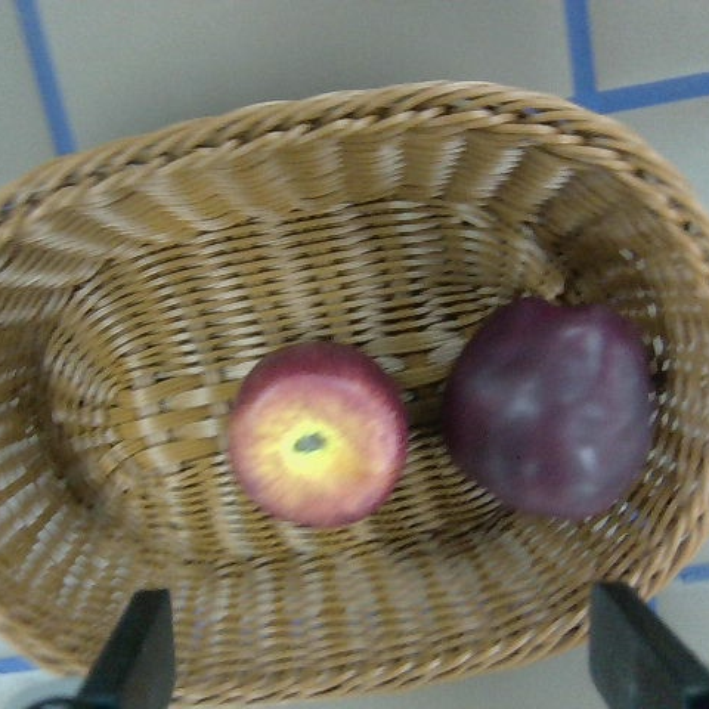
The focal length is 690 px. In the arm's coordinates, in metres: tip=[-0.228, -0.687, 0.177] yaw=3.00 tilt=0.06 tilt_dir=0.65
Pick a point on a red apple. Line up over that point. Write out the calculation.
Red apple: pixel (318, 427)
Spot straight below the gripper: (368, 470)
Gap right in the image ≈ -0.019 m
Gap up in the image ≈ 0.017 m
Image right, in the arm's axes = (cos(yaw), sin(yaw)) = (cos(3.00), sin(3.00)) = (-0.990, 0.141)
Image up, in the arm's axes = (-sin(yaw), cos(yaw)) = (-0.141, -0.990)
Move = gap right × image right + gap up × image up = -0.019 × (-0.990, 0.141) + 0.017 × (-0.141, -0.990) = (0.016, -0.020) m
New position = tip + move = (-0.228, -0.687) + (0.016, -0.020) = (-0.212, -0.707) m
Distance to move = √(0.016² + (-0.020)²) = 0.026 m
Lined up before the move (within 0.02 m)? 0.026 ≥ 0.02, so no
